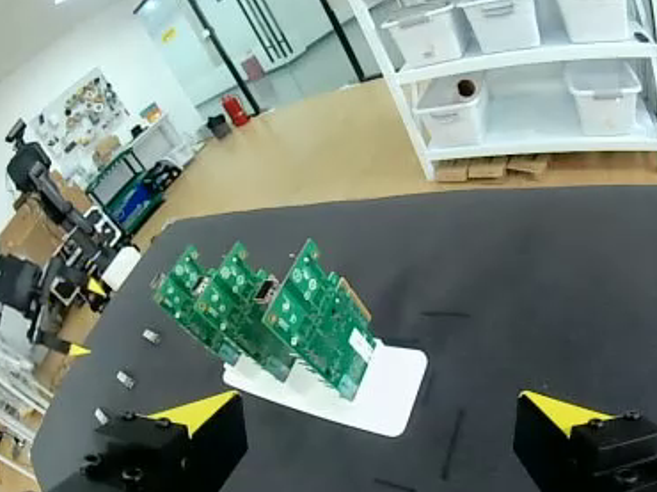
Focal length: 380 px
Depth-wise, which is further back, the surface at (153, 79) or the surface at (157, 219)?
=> surface at (153, 79)
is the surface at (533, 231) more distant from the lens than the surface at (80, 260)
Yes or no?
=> No.
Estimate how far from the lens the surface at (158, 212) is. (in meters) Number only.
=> 3.58
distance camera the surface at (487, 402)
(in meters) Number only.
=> 0.25
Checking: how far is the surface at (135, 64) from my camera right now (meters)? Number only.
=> 3.92
